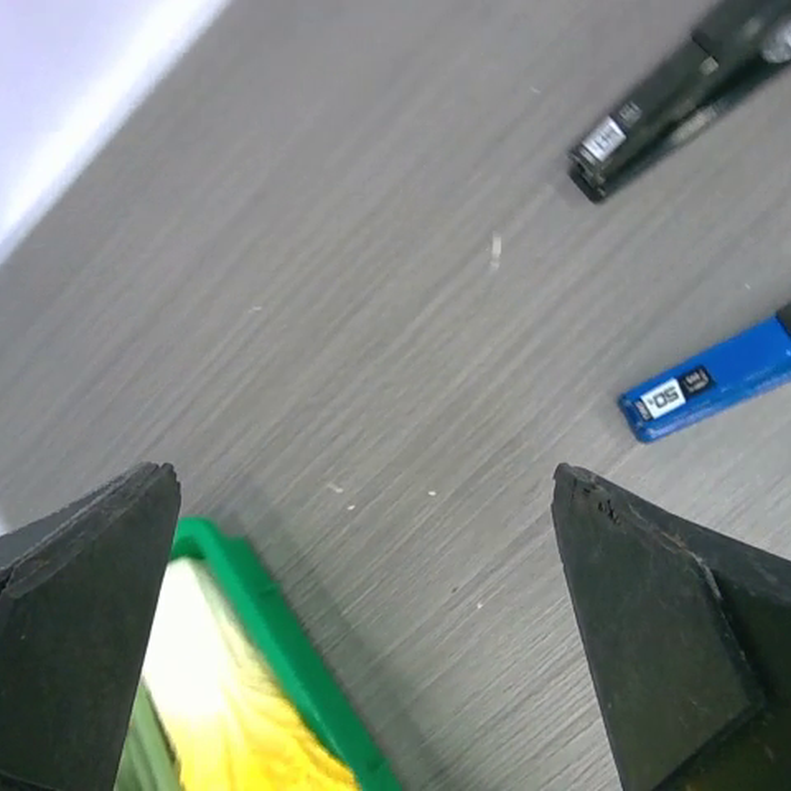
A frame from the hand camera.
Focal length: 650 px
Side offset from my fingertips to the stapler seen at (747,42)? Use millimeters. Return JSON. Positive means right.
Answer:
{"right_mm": 197}
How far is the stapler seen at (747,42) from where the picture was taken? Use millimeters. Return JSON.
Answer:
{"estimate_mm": 330}
